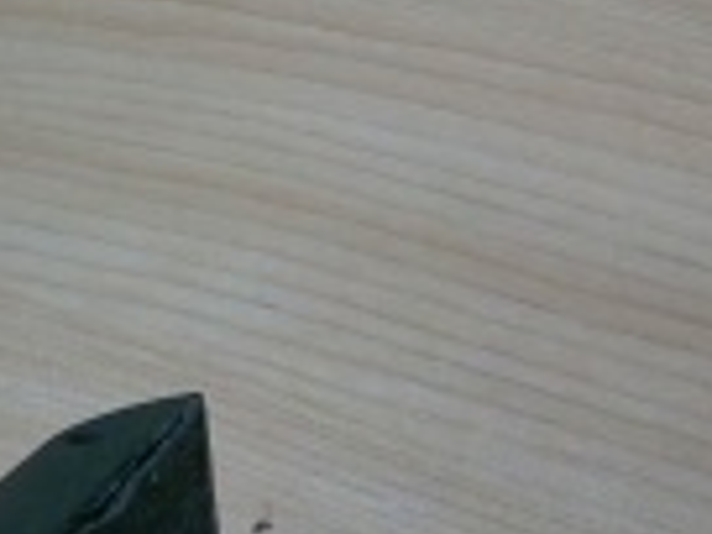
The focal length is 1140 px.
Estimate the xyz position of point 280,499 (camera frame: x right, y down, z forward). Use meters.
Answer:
(-0.010, 0.031, 0.154)

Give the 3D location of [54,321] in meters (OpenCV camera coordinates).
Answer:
(-0.044, 0.009, 0.182)

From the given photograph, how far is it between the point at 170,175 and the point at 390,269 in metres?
0.044

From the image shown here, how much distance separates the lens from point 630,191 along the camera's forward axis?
0.602 feet

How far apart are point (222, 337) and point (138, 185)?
0.038m

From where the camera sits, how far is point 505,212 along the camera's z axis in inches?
7.25

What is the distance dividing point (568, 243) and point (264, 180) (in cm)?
5.2

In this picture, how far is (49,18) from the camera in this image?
0.236 m

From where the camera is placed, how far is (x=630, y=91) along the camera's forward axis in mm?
200

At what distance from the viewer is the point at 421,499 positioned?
0.494 feet

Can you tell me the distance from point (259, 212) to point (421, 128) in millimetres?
32

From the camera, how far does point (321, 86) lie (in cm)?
21.2

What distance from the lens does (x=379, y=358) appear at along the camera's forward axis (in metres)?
0.168

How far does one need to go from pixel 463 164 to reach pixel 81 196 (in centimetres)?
6.3

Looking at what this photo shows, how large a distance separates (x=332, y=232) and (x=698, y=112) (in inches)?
2.63

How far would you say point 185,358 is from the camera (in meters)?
0.174

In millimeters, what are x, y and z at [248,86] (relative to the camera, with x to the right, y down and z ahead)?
(-18, -32, 214)

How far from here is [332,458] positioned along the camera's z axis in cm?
15.8
